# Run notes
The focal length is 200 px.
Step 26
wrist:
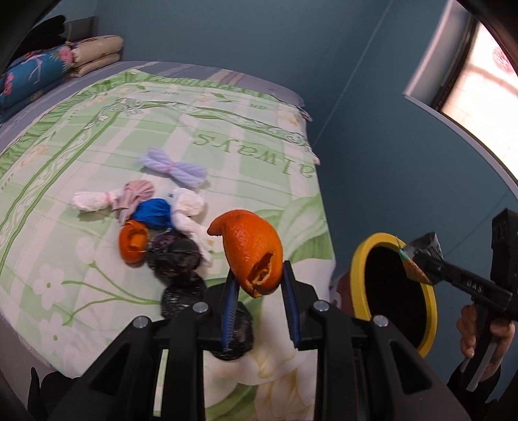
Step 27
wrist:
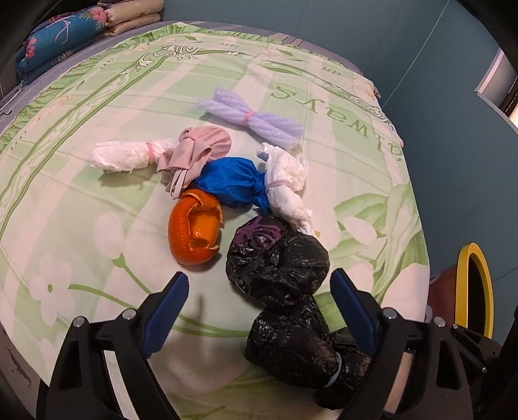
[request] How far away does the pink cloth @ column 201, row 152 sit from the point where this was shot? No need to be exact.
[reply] 16 cm
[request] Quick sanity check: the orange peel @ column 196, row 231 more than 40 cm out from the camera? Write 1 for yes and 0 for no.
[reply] 0
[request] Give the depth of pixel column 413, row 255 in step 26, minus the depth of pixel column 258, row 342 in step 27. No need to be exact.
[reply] 6 cm
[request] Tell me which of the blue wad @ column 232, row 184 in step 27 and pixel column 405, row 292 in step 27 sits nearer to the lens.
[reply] the blue wad @ column 232, row 184 in step 27
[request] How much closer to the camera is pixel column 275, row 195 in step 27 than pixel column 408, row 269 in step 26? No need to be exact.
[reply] 3 cm
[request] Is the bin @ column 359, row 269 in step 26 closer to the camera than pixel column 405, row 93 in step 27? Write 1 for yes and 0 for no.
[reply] 1
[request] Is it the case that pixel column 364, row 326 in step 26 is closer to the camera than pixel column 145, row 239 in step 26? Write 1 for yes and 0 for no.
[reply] 1
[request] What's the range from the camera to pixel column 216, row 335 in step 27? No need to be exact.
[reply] 13 cm
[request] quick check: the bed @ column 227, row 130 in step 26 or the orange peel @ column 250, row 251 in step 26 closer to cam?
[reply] the orange peel
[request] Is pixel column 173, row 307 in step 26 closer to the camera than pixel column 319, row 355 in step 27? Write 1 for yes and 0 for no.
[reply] 0
